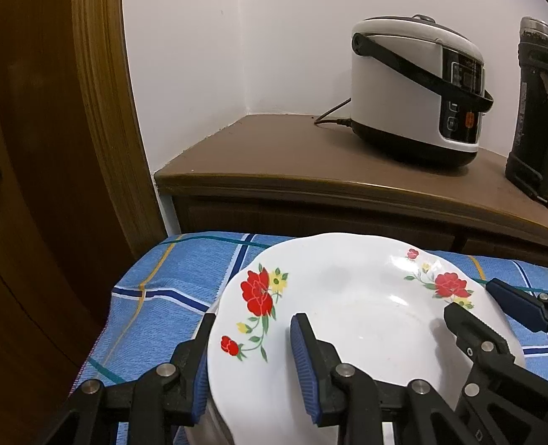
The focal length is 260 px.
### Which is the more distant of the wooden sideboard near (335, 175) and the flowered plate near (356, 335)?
The wooden sideboard

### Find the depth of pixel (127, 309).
Around 18.0 centimetres

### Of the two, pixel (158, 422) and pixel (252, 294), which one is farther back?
Pixel (252, 294)

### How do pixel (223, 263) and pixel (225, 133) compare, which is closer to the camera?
Pixel (223, 263)

